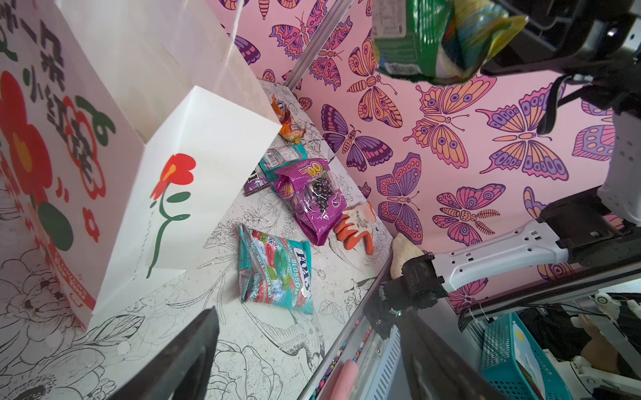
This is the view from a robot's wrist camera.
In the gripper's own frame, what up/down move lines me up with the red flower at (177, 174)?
30 millimetres up
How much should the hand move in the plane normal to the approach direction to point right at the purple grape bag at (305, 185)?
8 millimetres to the left and 110 millimetres down
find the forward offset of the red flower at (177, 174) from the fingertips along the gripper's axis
85 millimetres
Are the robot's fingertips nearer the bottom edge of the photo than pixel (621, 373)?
No
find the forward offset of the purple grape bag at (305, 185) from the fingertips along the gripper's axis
375 millimetres
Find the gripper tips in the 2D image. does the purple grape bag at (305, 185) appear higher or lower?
Higher
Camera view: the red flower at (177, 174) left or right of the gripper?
Left
